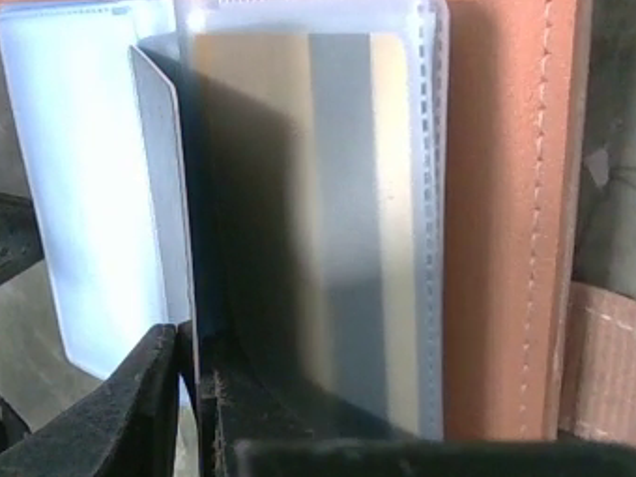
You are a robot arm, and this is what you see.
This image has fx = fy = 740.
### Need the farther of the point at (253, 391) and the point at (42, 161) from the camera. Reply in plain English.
The point at (42, 161) is further away.

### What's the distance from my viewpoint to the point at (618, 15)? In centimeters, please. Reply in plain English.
Looks like 8.7 centimeters.

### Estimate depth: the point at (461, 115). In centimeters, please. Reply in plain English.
Roughly 9.2 centimeters.

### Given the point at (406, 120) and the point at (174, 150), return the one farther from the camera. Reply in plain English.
I'd go with the point at (174, 150).

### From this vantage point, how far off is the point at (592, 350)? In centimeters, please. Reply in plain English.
9.7 centimeters or so.

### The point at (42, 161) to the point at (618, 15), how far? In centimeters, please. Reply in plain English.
Somewhere around 13.3 centimeters.

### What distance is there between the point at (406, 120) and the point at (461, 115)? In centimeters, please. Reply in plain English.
Looks like 0.7 centimeters.

